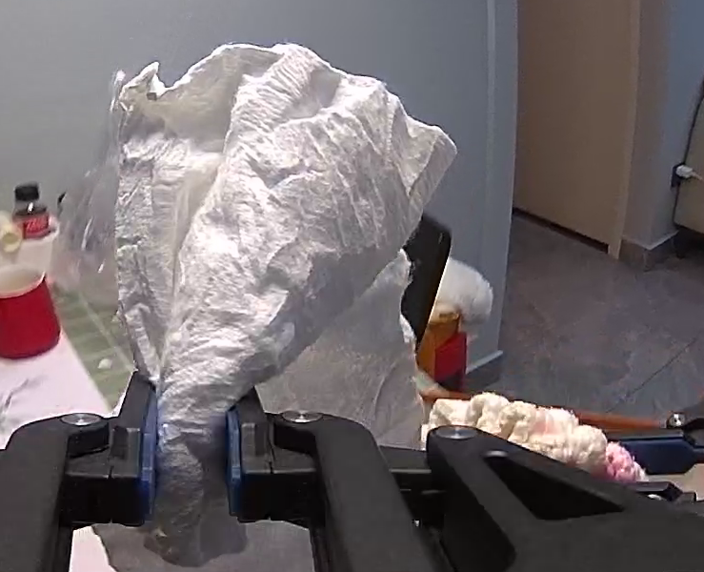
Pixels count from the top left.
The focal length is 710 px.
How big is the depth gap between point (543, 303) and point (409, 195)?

roughly 226.9cm

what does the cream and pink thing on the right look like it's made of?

It looks like soft, fluffy yarn or plush fabric.

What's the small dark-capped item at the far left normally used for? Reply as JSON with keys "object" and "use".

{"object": "bottle", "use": "holding liquid"}

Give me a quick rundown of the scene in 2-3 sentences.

A black gripper with blue pads is pinching a crumpled white sheet that fills much of the view. On the left is a work surface with a red container and a dark-capped bottle, and on the right there's a fluffy cream and pink item. A grey-blue wall, a doorway and a grey floor are in the background.

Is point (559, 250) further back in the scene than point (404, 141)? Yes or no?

yes

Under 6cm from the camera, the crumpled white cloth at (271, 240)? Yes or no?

no

